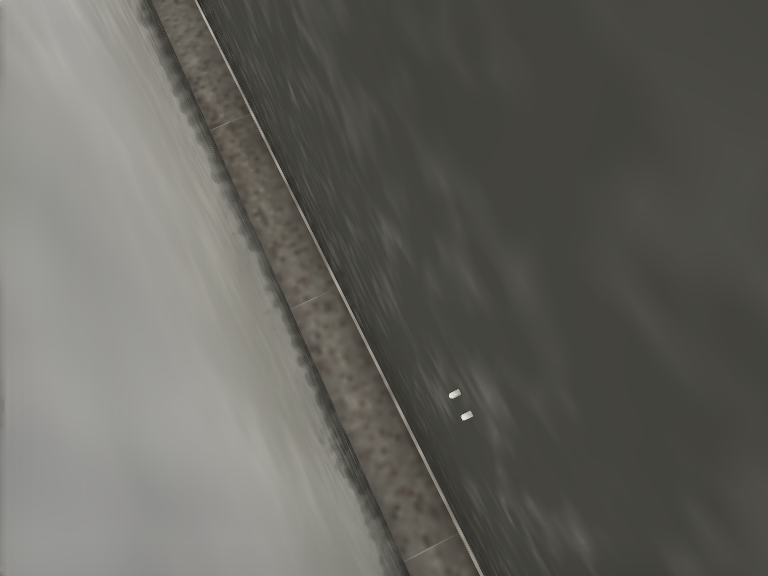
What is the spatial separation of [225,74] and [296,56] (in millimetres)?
1398

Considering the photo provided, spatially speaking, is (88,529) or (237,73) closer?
(88,529)

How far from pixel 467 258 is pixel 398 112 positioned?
0.077 metres

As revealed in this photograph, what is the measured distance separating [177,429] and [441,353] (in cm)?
34.7

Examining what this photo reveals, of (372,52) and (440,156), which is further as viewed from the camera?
(372,52)

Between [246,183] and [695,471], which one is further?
[246,183]

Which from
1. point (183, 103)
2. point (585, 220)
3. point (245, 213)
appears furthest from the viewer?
point (245, 213)

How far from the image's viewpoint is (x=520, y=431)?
1.158ft

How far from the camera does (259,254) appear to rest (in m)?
1.152

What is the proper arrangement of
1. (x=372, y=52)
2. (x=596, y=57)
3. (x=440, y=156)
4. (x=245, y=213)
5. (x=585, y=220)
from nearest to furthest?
(x=596, y=57) → (x=585, y=220) → (x=440, y=156) → (x=372, y=52) → (x=245, y=213)

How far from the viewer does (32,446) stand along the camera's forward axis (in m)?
0.087

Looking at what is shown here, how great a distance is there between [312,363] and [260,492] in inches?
41.26

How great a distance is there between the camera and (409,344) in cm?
65.5

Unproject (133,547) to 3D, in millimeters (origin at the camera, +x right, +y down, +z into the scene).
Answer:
(-41, 43, 103)

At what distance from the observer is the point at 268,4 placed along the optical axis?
0.540 metres

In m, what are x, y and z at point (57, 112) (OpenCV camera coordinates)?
(-0.096, -0.051, 0.184)

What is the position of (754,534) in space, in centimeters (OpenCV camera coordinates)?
(9.4, 6.3, 15.9)

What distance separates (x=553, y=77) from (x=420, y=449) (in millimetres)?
1124

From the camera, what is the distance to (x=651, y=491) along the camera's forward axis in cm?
21.1

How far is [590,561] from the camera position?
333 mm

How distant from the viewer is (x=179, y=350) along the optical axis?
7.76 inches

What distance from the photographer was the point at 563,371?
0.241 metres

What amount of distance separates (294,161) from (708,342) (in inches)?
36.89
